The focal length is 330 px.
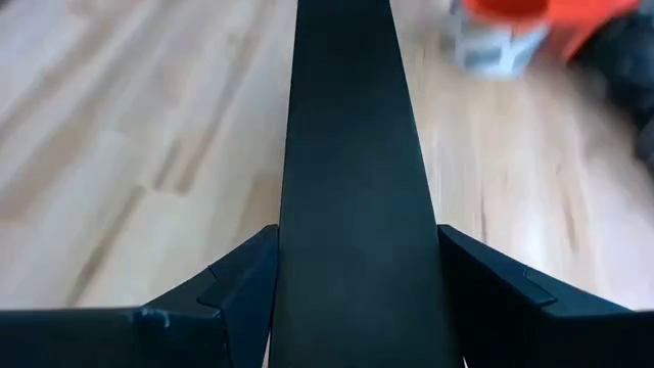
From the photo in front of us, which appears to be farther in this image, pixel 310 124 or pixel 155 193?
pixel 155 193

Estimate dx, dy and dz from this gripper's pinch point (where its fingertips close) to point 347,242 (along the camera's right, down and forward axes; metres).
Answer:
(-0.005, -0.003, -0.019)

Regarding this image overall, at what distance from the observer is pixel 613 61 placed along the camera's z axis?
30.2cm

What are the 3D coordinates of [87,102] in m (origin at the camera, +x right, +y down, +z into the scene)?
(-0.209, -0.071, 0.285)

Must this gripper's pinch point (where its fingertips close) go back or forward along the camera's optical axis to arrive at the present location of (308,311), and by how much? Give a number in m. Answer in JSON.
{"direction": "back", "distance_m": 0.029}

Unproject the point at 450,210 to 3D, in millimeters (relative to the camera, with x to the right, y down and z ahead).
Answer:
(94, 19, 253)

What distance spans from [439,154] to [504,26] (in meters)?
0.123

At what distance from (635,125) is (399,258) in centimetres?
34.8

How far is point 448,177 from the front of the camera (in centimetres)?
26.8

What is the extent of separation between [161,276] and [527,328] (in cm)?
21.7

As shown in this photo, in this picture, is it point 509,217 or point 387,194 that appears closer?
point 387,194

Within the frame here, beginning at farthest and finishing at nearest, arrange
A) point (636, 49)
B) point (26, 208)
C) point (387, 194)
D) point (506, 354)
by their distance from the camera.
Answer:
point (636, 49)
point (26, 208)
point (387, 194)
point (506, 354)

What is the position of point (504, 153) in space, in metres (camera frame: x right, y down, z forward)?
(0.151, -0.026, 0.282)

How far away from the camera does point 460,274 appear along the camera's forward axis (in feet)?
0.278

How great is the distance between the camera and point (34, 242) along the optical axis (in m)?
0.225

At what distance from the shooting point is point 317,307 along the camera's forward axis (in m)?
0.081

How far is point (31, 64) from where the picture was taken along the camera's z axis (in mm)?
302

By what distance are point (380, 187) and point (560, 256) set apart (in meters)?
0.213

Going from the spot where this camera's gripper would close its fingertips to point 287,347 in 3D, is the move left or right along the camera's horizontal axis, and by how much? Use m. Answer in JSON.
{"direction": "left", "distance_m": 0.020}

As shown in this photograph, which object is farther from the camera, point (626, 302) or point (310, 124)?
point (626, 302)

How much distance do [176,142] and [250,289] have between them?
0.233 m

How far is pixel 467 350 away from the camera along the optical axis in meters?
0.082

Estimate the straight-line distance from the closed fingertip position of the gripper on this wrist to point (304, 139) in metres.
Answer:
0.039

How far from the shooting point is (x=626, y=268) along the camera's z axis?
237 millimetres

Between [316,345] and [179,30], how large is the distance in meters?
0.357

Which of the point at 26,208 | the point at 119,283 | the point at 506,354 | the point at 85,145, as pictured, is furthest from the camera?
the point at 85,145

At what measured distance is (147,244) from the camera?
228 mm
